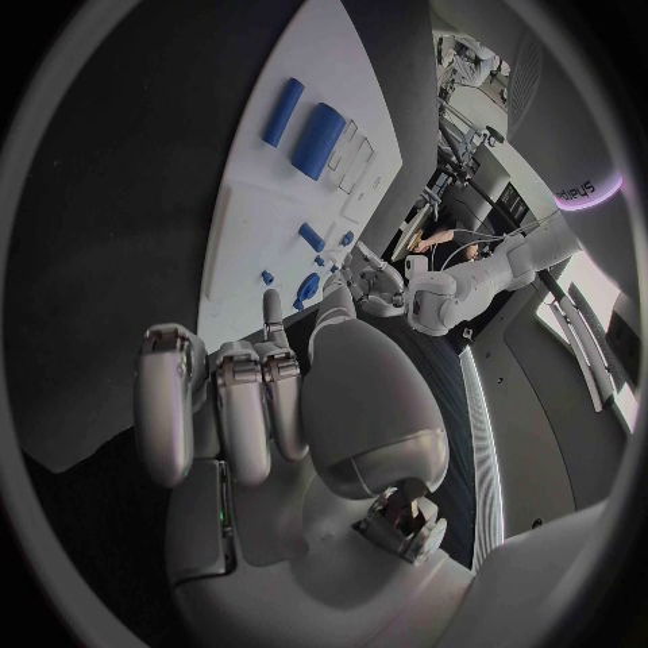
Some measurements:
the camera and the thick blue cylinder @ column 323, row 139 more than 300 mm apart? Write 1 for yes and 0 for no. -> 0
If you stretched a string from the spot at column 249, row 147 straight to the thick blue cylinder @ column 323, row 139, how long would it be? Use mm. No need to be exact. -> 68 mm
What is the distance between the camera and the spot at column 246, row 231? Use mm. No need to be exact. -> 168 mm
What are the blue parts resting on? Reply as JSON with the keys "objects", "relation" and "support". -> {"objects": "blue parts", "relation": "on", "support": "white board"}
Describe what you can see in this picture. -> A fisheye view shows a silver-grey robot hand in the foreground, a white surface holding several blue parts, and another pale robot arm and hand reaching in from the right.
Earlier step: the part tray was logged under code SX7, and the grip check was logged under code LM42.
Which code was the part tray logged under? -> Code SX7
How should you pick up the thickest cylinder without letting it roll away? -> Close your fingers evenly around both of its long sides and grip it firmly before lifting.
